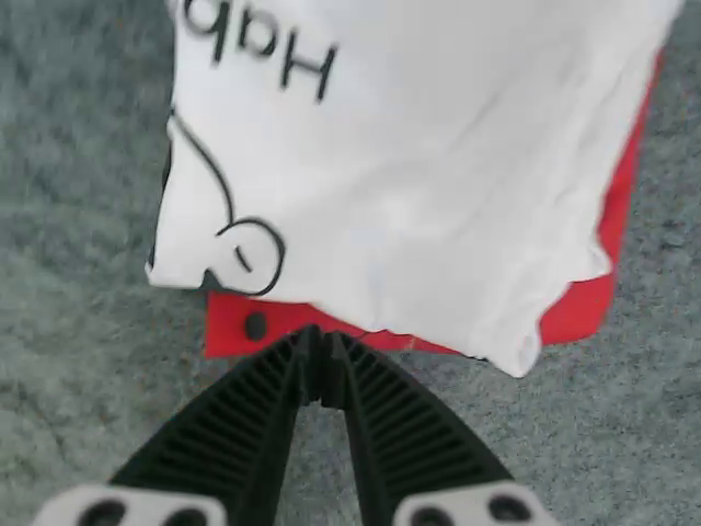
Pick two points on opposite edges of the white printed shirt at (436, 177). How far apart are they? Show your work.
Physical size ≈ 17.0 cm
Opposite edges: (168, 159), (629, 191)
Size in the image = √((629 − 168)² + (191 − 159)²) = 462 px
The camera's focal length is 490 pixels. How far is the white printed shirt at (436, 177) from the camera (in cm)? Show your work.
Depth = focal length × physical size ÷ size in the image = 490 × 17.0 ÷ 462 = 18.0 cm
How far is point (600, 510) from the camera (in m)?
0.265
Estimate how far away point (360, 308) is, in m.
0.184
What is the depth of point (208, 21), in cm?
15.0
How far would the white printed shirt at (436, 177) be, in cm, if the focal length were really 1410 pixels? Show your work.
Depth = focal length × physical size ÷ size in the image = 1410 × 17.0 ÷ 462 = 51.9 cm
